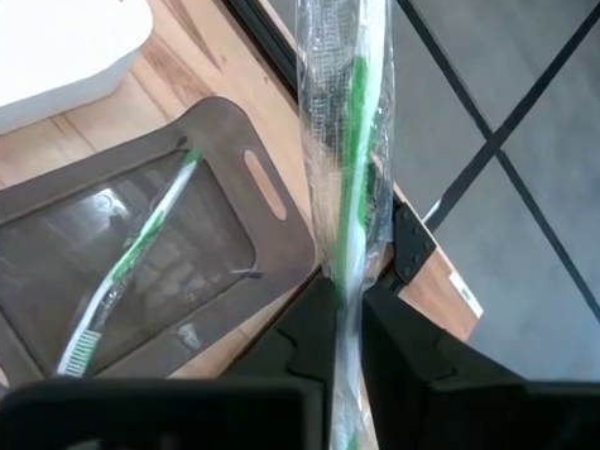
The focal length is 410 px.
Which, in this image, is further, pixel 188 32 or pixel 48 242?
pixel 188 32

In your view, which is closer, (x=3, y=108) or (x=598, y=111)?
(x=3, y=108)

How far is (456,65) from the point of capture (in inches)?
75.64

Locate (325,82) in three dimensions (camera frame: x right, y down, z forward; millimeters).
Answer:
(6, -34, 98)

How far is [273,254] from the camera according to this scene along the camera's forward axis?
14.42 inches

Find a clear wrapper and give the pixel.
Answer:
(340, 148)

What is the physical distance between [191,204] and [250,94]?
0.119 meters

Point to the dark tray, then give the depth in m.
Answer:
(42, 281), 0.280 m

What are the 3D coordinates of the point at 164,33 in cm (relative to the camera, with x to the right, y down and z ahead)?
(-11.4, -16.2, 34.8)

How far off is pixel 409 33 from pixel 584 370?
6.161ft

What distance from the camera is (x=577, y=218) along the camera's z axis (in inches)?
87.87

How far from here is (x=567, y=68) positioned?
2.414 meters

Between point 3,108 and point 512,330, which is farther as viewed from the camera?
point 512,330

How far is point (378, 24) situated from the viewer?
3.67 inches

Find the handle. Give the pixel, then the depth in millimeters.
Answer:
(346, 277), 100 millimeters

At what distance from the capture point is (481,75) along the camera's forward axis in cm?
200.4

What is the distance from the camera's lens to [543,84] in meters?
2.263

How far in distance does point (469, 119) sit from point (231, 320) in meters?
1.859

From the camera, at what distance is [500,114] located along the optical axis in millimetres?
2025

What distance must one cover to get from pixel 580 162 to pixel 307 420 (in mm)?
2833
